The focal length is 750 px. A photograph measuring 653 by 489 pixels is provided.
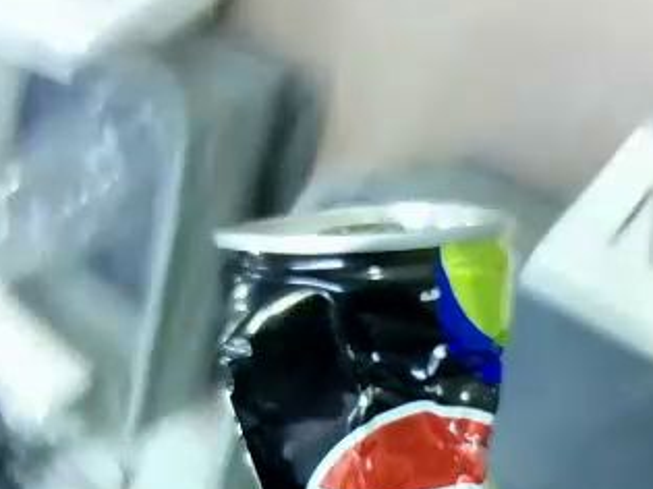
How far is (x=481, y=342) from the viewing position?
11.7 cm

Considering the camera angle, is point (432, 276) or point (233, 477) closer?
point (432, 276)

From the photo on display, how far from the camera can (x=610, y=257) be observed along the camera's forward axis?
23.6cm

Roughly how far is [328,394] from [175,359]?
27.6 centimetres

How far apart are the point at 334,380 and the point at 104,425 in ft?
1.10

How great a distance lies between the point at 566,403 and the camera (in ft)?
1.11

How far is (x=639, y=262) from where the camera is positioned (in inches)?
9.21

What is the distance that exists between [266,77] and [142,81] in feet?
0.21

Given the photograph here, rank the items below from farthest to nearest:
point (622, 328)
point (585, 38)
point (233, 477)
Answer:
point (233, 477), point (585, 38), point (622, 328)

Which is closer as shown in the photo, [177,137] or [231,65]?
[177,137]

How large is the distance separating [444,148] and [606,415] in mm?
148

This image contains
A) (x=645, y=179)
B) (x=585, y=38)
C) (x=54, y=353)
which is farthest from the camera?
(x=54, y=353)

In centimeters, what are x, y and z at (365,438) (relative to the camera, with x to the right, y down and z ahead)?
(0.6, 3.1, 11.8)

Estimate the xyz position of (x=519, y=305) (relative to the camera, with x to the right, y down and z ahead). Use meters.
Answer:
(0.090, 0.028, 0.345)

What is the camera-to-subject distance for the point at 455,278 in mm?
117

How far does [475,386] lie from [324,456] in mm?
27

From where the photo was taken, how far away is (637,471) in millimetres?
324

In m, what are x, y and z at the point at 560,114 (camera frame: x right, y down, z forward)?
(0.103, -0.059, 0.322)

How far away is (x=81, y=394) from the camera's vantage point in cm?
43.5

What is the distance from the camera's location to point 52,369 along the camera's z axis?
0.44 metres

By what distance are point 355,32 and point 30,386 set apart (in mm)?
281

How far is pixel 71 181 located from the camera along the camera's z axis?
19.12 inches

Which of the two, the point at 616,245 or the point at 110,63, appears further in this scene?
the point at 110,63
